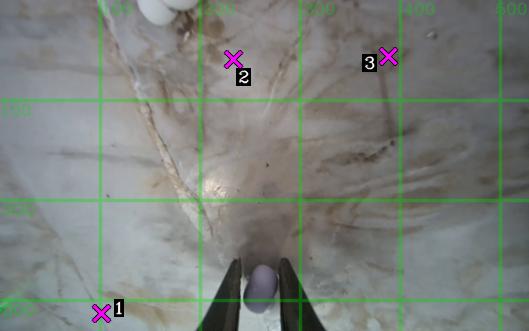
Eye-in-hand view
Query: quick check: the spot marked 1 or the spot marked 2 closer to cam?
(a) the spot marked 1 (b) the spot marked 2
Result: (b)
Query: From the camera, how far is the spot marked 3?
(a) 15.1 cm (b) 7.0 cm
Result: (b)
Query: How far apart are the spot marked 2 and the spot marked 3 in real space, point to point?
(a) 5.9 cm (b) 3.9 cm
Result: (a)
